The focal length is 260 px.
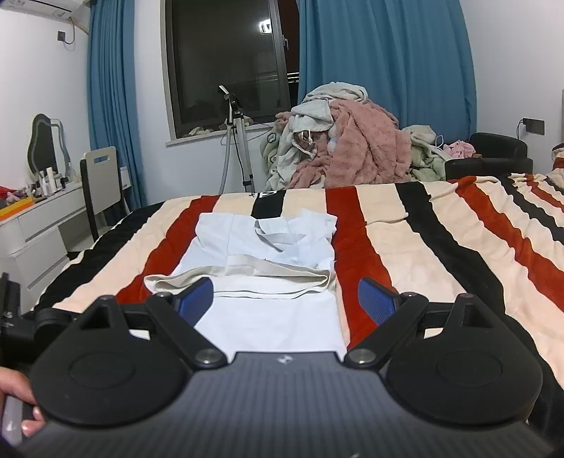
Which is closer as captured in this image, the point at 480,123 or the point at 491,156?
the point at 491,156

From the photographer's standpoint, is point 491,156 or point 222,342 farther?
point 491,156

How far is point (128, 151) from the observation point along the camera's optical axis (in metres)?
1.72

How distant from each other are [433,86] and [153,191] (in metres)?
2.32

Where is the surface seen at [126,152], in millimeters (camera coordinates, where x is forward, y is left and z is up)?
(1708, 1235, 516)

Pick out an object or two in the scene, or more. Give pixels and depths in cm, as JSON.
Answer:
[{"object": "bed", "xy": [405, 243], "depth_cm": 48.1}, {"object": "white shirt", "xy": [268, 310], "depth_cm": 32.3}]

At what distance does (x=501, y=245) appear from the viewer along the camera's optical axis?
1.296 ft

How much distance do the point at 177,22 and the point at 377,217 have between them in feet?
7.03

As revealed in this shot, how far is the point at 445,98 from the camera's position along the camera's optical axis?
155.7 centimetres

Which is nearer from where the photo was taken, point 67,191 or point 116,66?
point 67,191

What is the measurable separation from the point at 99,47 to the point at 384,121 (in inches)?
87.81

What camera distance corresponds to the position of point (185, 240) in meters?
0.56

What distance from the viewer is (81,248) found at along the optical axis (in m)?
1.21

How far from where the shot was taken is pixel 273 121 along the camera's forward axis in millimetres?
1809

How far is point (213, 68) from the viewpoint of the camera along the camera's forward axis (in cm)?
170.8

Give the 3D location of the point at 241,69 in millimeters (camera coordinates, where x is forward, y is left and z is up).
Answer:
(1719, 335, 1118)

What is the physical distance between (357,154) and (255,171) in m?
0.76

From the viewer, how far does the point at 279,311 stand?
1.044 feet
